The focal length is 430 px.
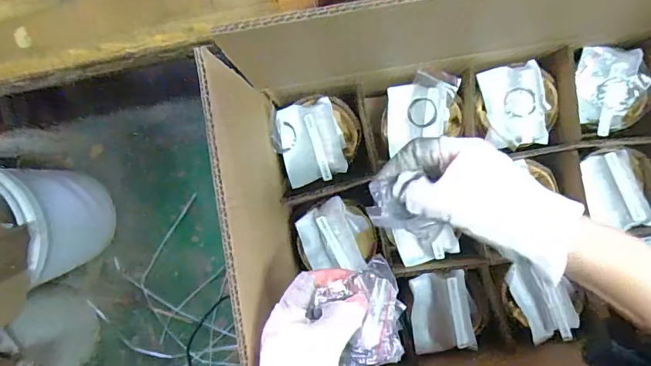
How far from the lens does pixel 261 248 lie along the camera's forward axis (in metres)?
0.380

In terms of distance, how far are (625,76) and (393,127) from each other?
0.260 meters

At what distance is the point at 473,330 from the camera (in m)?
0.504

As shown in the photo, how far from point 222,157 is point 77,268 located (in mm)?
1114

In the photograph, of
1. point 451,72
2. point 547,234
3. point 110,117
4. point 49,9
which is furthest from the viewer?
point 110,117

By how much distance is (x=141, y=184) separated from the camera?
128.4cm

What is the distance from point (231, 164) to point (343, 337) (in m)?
0.147

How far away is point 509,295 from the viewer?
0.509 metres

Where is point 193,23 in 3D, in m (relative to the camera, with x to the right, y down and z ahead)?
(-0.123, -0.149, 0.406)

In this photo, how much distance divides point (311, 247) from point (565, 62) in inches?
13.94

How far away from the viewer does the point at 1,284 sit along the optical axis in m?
0.798

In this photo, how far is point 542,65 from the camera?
494mm

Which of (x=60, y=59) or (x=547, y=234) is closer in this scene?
(x=547, y=234)

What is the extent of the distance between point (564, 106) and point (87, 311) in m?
1.288

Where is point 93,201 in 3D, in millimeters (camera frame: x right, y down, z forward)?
(-649, 51, 1218)

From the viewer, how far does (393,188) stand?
0.335 metres

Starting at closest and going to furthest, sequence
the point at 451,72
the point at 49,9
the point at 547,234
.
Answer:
the point at 547,234
the point at 49,9
the point at 451,72

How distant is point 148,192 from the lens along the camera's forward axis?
1.295 metres

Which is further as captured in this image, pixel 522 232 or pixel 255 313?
pixel 255 313

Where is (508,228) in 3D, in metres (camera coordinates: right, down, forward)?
(0.120, 0.030, 0.285)

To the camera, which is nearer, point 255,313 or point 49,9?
point 255,313

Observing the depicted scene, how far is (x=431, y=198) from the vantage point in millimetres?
312

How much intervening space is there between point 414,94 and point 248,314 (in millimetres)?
319
